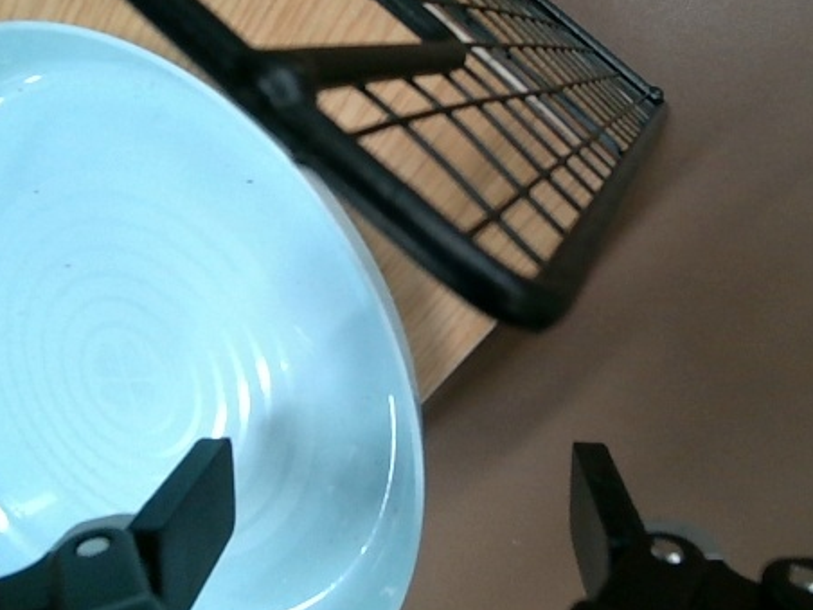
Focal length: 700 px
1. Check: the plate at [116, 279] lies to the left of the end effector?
yes
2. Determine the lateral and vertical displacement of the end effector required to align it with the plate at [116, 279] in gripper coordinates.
0.075 m left; 0.042 m up
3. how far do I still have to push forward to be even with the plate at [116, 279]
0.018 m
